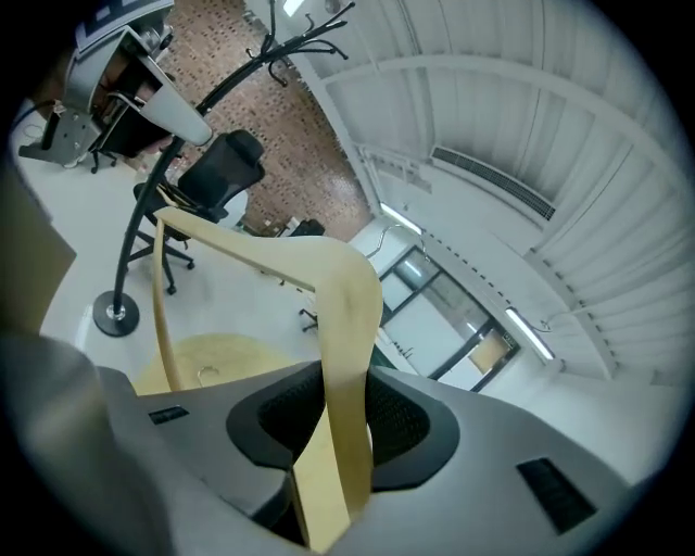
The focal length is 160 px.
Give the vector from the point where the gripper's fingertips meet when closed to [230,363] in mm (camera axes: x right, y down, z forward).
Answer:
(-413, 274, 382)

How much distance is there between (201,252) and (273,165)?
8.835 ft

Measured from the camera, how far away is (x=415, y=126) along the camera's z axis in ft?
7.917

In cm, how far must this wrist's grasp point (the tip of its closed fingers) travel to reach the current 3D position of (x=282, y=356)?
78.8

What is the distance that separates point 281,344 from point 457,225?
472.9cm

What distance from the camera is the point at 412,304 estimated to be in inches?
214.71

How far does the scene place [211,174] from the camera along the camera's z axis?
1.342 meters

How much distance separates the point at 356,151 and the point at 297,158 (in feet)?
5.973

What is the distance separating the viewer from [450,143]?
7.000ft

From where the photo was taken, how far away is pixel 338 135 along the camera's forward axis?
3.669 metres

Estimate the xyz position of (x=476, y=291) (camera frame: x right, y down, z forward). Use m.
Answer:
(4.192, 0.575, 4.510)

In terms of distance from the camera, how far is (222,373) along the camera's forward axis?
1.416 feet

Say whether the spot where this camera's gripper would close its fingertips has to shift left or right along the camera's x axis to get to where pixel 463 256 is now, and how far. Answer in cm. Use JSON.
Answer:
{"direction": "right", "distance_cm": 363.7}

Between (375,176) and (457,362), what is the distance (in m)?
6.255

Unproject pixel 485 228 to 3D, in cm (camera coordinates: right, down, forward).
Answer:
(250.6, -80.9, 238.7)

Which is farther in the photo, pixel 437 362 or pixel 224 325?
pixel 437 362

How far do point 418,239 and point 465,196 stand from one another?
3.692 metres

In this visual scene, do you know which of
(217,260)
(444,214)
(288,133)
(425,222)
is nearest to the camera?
(217,260)

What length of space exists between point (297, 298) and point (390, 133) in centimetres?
454.6

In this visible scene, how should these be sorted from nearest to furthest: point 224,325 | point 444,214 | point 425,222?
point 224,325 < point 444,214 < point 425,222

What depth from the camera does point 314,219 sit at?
4.127 m

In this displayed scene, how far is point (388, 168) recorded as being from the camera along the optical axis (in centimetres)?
413.2

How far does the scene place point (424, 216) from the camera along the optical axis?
481.5cm

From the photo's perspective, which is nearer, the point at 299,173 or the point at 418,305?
the point at 299,173

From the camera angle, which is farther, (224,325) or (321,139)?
(321,139)

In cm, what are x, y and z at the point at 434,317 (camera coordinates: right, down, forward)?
(293.9, 145.1, 498.9)

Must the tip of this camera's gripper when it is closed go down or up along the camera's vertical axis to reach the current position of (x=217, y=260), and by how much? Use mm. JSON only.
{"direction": "up", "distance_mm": 292}
